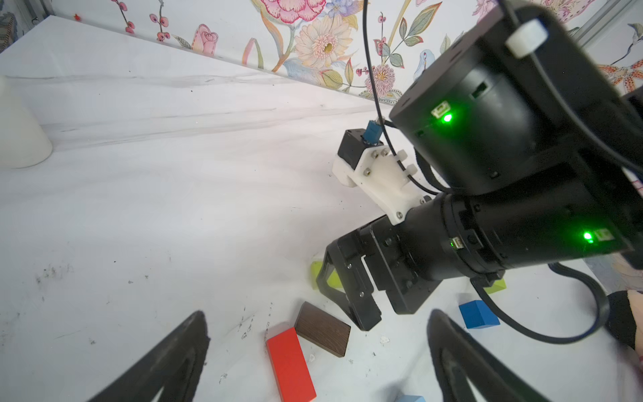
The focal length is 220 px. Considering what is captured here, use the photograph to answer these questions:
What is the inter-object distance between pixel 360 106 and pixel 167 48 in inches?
17.31

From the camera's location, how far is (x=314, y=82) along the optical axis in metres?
0.615

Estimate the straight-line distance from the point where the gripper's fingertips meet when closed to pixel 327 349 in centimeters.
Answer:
17.9

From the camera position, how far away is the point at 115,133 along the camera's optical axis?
31.1 cm

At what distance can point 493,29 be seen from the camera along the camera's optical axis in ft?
0.291

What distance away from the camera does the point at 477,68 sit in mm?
93

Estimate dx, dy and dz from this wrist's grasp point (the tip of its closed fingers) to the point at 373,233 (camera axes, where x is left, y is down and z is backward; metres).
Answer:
(-0.043, -0.024, -0.077)

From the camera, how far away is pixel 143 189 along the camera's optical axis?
28.2cm

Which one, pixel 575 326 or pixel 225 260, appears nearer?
pixel 225 260

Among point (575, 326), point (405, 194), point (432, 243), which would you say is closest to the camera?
point (432, 243)

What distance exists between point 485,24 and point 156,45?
57.2 cm

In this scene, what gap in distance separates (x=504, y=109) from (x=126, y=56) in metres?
0.561

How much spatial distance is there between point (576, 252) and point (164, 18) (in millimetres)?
678

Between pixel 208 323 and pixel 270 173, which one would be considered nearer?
pixel 208 323

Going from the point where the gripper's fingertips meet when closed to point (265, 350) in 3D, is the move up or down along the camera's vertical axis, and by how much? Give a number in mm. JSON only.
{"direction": "down", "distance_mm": 98}

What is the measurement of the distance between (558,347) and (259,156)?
1.832 feet

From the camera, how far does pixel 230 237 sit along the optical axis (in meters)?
0.285

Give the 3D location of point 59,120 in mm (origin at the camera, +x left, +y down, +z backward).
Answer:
(341, -92, -296)

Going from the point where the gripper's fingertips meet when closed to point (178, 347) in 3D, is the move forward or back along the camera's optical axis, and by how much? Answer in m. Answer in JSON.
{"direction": "back", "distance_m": 0.018}

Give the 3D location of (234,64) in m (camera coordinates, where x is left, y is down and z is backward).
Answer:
(0.187, -0.272, -0.502)

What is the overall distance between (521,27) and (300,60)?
0.564 m

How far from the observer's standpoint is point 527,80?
9.1 cm

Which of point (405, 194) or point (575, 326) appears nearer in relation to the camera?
point (405, 194)

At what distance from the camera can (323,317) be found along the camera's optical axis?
25.3 centimetres

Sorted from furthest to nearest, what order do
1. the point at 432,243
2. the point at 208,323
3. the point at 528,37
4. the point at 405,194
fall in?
the point at 208,323 > the point at 405,194 > the point at 432,243 > the point at 528,37

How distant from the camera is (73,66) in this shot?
35.2 cm

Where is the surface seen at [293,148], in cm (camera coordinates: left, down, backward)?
(4.6, -8.0, -41.3)
